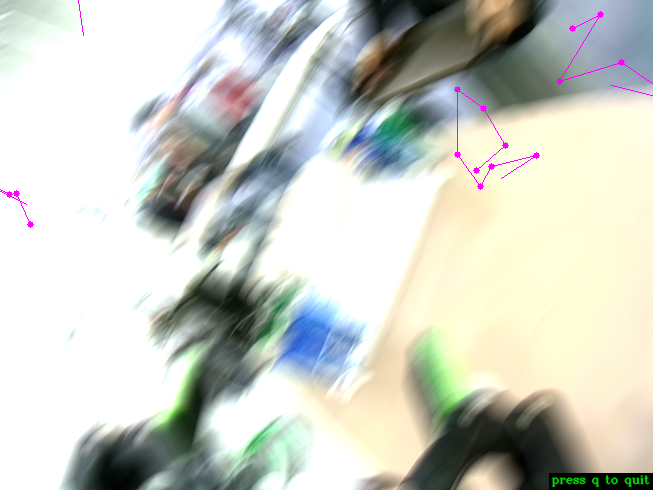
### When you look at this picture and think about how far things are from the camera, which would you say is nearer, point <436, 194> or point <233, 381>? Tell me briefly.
Point <436, 194> is closest.

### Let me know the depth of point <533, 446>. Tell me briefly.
I'd say 8 cm.

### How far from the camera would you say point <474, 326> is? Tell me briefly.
44 cm.

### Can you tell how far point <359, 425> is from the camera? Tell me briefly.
That's 53 cm.

